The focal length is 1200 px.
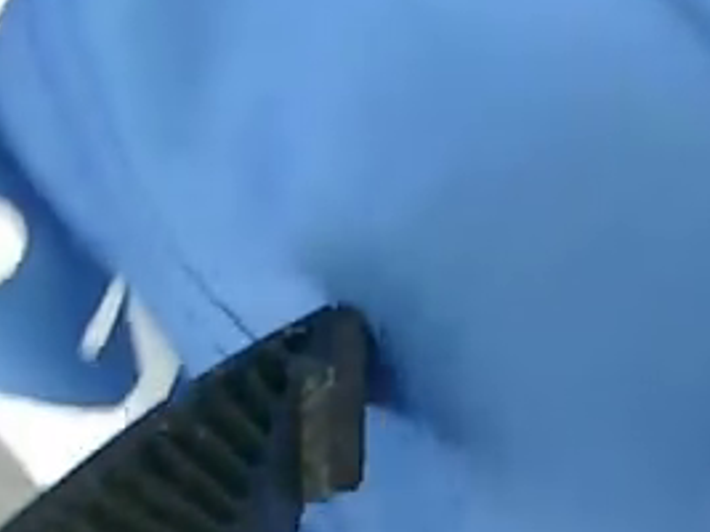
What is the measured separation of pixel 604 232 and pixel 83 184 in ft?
0.18

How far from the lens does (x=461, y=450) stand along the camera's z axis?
0.14 meters

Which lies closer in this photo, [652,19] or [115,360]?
[652,19]

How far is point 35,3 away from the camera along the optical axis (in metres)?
0.12

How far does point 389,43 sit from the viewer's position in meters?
0.12

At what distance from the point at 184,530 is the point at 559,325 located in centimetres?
4.6

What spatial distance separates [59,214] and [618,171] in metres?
0.06

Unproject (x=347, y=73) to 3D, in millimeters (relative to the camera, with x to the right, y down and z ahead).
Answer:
(-1, -19, 119)

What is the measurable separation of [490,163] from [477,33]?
0.01 meters

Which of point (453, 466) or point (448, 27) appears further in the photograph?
point (453, 466)

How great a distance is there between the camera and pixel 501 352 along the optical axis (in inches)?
5.11

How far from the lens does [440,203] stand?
0.12 m

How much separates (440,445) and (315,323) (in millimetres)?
24

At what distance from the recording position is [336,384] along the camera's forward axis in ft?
0.39

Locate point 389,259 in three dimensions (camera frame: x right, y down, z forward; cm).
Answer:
(0.4, -0.1, 12.8)

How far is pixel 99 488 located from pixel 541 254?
1.93 inches

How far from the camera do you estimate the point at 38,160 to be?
0.428ft

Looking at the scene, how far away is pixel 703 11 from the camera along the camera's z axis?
0.11 metres

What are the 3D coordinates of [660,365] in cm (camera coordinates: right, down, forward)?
(3.2, 1.1, 12.5)

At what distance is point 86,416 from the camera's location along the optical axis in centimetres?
14.5

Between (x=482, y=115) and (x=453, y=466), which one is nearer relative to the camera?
(x=482, y=115)
